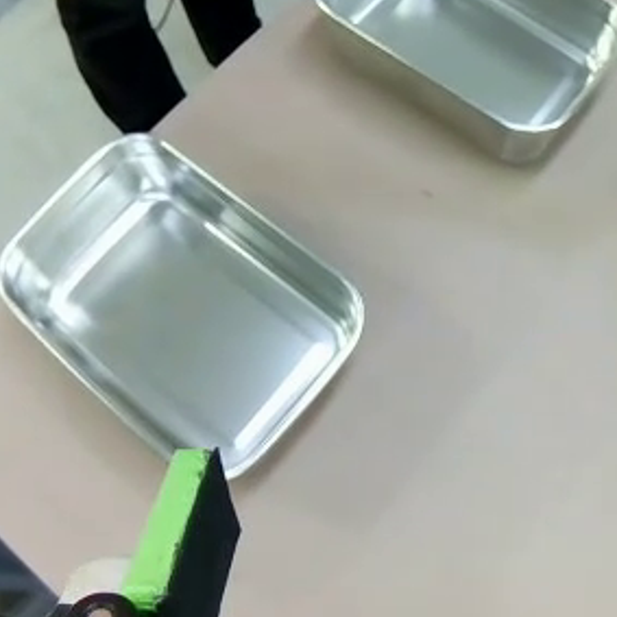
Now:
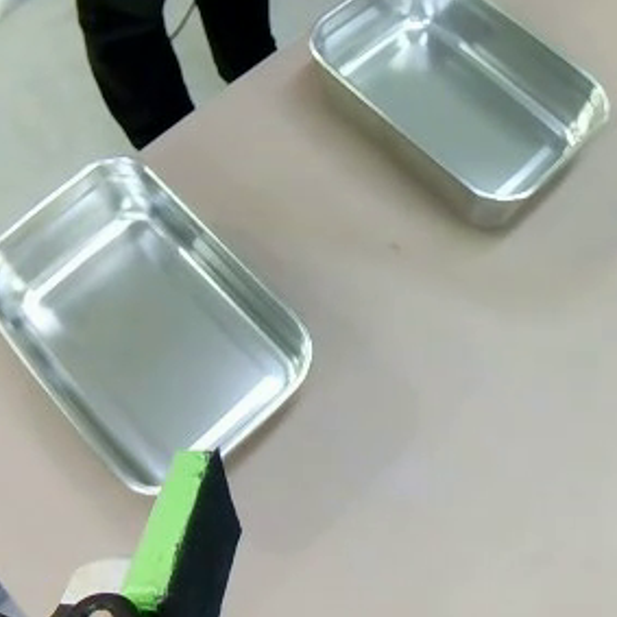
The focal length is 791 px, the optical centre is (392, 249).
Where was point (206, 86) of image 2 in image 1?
[195, 73]
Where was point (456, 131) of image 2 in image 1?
[475, 71]
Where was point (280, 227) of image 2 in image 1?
[307, 189]
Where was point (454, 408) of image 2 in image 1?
[514, 352]
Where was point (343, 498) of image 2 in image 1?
[411, 460]
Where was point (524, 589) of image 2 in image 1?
[610, 531]
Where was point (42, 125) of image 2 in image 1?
[36, 136]
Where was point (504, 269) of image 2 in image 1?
[544, 204]
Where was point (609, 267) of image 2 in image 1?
out of view
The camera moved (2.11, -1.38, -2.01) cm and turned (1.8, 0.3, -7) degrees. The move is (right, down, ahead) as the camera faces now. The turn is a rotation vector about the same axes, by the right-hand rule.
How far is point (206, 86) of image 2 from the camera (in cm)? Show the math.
Match in image 1: (195, 73)
Lens distortion: too large to triangulate
Depth ≈ 165.3 cm
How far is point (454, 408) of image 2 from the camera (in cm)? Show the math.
Match in image 1: (514, 352)
Lens distortion: small
Corrected for the turn = (514, 352) rotated by (-1.8, -0.3, 7) degrees = (495, 391)
Parallax in x = 495 - 454 = 41 px
Pixels from centre = 495 - 392 = 103 px
Depth = (focal length · move right - pixels from centre · move ahead) / parallax = (791 · 2.11 - 103 · (-2.01)) / 41 = (1669.01 - (-207.03)) / 41 = 1876.04 / 41 = 45.8 cm
